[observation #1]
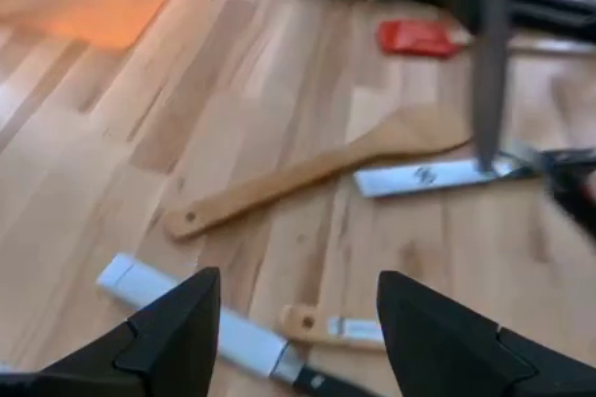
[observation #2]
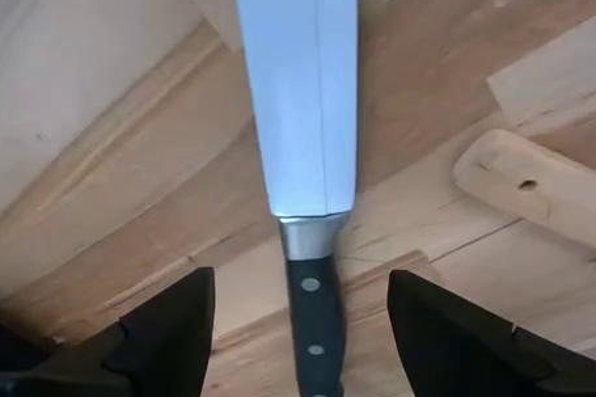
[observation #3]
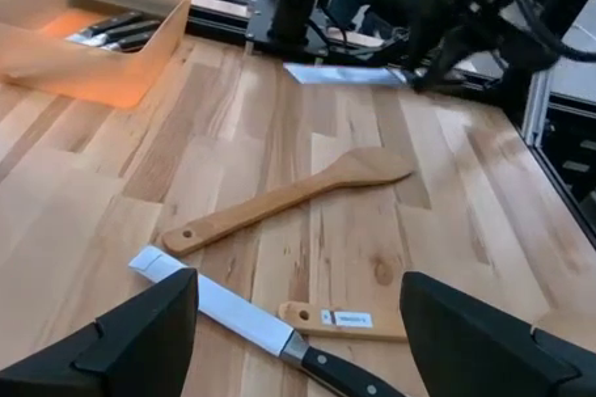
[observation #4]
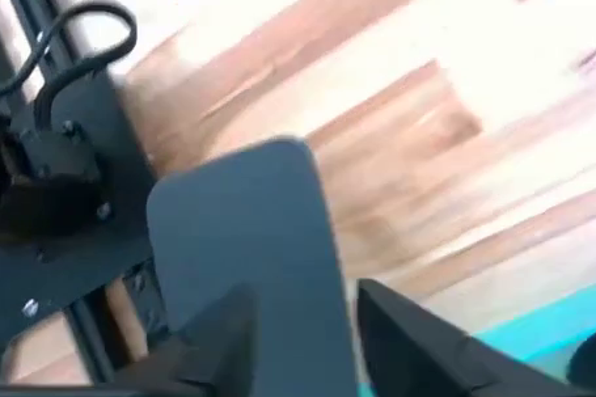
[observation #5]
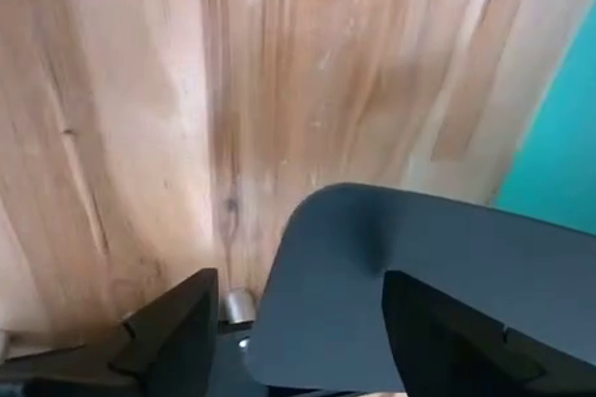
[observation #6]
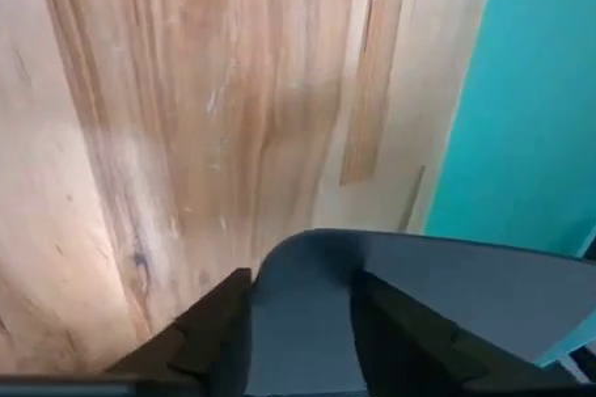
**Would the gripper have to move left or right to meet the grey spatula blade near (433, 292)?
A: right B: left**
A

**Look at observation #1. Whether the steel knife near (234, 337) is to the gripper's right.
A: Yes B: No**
B

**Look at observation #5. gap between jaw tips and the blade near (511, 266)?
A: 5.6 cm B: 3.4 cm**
A

